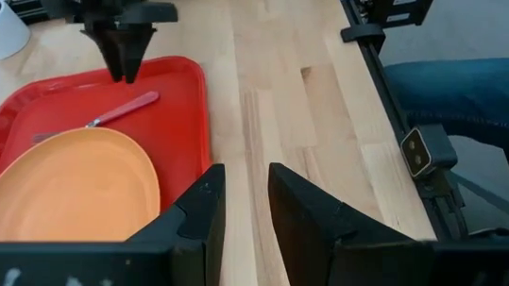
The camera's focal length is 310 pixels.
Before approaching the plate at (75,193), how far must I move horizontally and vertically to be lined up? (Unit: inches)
left by 8.0, down by 6.6

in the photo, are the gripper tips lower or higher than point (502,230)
higher

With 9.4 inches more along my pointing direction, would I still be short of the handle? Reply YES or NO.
YES

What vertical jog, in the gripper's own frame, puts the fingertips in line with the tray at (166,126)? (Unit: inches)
down by 3.7

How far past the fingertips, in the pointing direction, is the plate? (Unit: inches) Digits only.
10.1

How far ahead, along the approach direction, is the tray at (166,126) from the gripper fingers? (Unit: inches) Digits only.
12.7

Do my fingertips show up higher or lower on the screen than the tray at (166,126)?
lower

